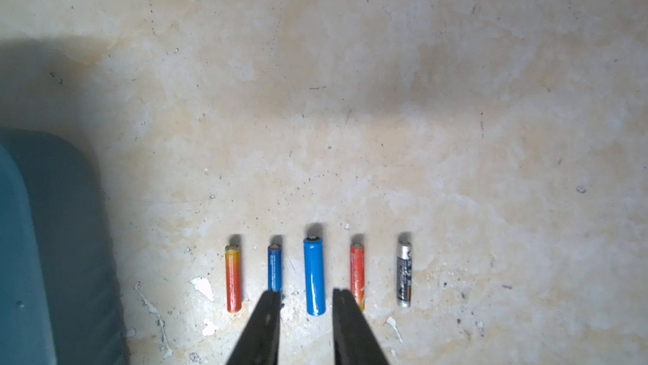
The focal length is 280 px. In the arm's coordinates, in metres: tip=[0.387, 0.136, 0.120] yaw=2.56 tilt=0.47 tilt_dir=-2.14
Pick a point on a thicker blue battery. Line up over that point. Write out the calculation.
Thicker blue battery: pixel (314, 259)
Where the gripper would land: (295, 225)
Gap right in the picture ≈ 0.013 m
Gap up in the picture ≈ -0.019 m
Picture right, in the arm's axes = (cos(yaw), sin(yaw)) = (cos(2.56), sin(2.56)) = (-0.836, 0.549)
Picture up, in the arm's axes = (-sin(yaw), cos(yaw)) = (-0.549, -0.836)
Move = gap right * picture right + gap up * picture up = 0.013 * (-0.836, 0.549) + (-0.019) * (-0.549, -0.836) = (0.000, 0.023) m
New position = tip + move = (0.387, 0.136) + (0.000, 0.023) = (0.387, 0.159) m
Distance to move = sqrt(0.000^2 + 0.023^2) = 0.023 m
Lined up before moving (within 0.02 m)? 0.023 >= 0.02, so no
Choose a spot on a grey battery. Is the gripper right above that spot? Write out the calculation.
Grey battery: pixel (405, 247)
Where the gripper would land: (295, 225)
Gap right in the picture ≈ 0.078 m
Gap up in the picture ≈ -0.012 m
Picture right, in the arm's axes = (cos(yaw), sin(yaw)) = (cos(2.56), sin(2.56)) = (-0.836, 0.549)
Picture up, in the arm's axes = (-sin(yaw), cos(yaw)) = (-0.549, -0.836)
Move = gap right * picture right + gap up * picture up = 0.078 * (-0.836, 0.549) + (-0.012) * (-0.549, -0.836) = (-0.059, 0.053) m
New position = tip + move = (0.387, 0.136) + (-0.059, 0.053) = (0.328, 0.189) m
Distance to move = sqrt((-0.059)^2 + 0.053^2) = 0.079 m
Lined up (within 0.02 m)? 0.079 >= 0.02, so no
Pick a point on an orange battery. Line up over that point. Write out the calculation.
Orange battery: pixel (232, 250)
Where the gripper would land: (295, 225)
Gap right in the picture ≈ -0.044 m
Gap up in the picture ≈ -0.015 m
Picture right, in the arm's axes = (cos(yaw), sin(yaw)) = (cos(2.56), sin(2.56)) = (-0.836, 0.549)
Picture up, in the arm's axes = (-sin(yaw), cos(yaw)) = (-0.549, -0.836)
Move = gap right * picture right + gap up * picture up = -0.044 * (-0.836, 0.549) + (-0.015) * (-0.549, -0.836) = (0.045, -0.012) m
New position = tip + move = (0.387, 0.136) + (0.045, -0.012) = (0.432, 0.124) m
Distance to move = sqrt(0.045^2 + (-0.012)^2) = 0.047 m
Lined up before moving (within 0.02 m)? 0.047 >= 0.02, so no
